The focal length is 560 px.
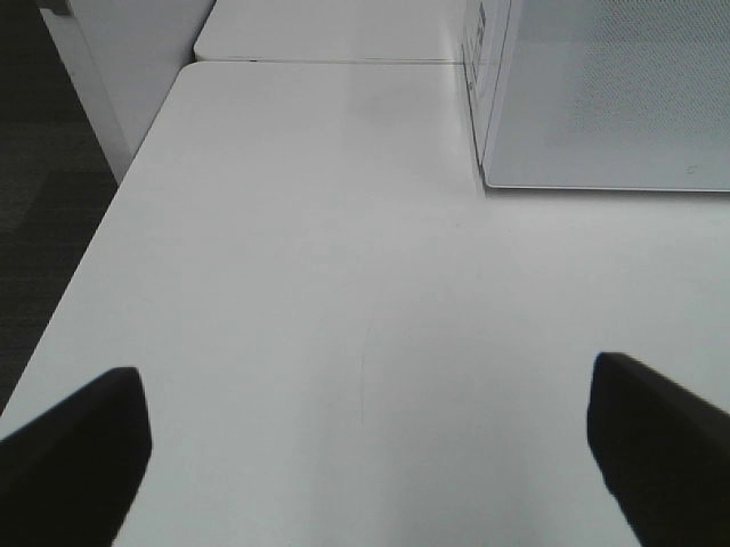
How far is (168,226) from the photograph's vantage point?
509 millimetres

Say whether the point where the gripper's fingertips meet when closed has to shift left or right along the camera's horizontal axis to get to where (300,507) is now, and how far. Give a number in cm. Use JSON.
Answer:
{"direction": "left", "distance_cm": 3.8}

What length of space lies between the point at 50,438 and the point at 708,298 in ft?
1.584

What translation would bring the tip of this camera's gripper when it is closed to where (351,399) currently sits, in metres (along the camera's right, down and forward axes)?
(-0.008, 0.073, 0.271)

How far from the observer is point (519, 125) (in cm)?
46.2

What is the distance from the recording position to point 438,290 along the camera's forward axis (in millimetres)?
456

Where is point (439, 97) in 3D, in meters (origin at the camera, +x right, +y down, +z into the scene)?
(0.088, -0.173, 0.644)

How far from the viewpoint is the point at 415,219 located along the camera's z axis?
1.680 ft

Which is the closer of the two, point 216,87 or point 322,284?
point 322,284

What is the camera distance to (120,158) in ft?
1.944

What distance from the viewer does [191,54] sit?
720 millimetres

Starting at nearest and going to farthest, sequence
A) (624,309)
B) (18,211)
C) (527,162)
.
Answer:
1. (624,309)
2. (527,162)
3. (18,211)

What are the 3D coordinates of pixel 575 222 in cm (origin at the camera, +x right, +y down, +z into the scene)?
(19.0, -2.3, 50.5)

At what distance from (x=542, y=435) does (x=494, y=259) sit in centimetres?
15.6

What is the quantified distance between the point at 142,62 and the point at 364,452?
465 mm

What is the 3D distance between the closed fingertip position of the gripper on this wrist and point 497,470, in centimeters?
27.4

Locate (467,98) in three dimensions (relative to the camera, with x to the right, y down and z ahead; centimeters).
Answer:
(11.8, -17.0, 64.1)

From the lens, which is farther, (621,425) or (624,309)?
(624,309)

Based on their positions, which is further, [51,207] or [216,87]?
[51,207]

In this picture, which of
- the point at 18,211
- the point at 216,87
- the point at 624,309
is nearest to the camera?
the point at 624,309

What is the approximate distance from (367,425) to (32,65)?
84.46 inches

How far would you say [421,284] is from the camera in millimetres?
461

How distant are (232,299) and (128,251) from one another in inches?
4.34

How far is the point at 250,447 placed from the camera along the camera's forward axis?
370mm

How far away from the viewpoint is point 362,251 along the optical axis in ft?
1.594

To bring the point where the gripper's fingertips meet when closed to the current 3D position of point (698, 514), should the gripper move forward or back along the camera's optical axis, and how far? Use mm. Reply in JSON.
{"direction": "back", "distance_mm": 35}

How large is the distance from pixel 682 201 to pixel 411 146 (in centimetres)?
26.0
